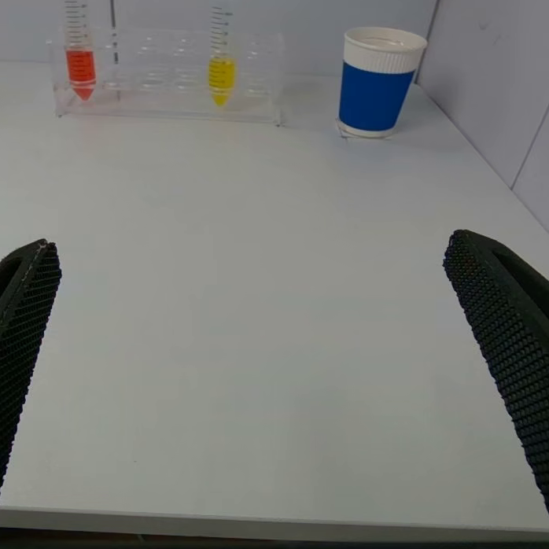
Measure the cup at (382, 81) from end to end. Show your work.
Physical size: about 10.8 cm
Edges: (378, 137), (386, 27)
Apparent size = sqrt((386 - 378)^2 + (137 - 27)^2) = 110 px
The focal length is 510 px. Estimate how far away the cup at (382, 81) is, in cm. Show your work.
Distance = focal length * physical size / apparent size = 510 * 10.8 / 110 = 50.1 cm
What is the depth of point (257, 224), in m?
0.388
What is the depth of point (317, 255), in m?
0.360
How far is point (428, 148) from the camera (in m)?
0.510
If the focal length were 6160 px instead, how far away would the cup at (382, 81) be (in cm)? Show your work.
Distance = focal length * physical size / apparent size = 6160 * 10.8 / 110 = 604.8 cm
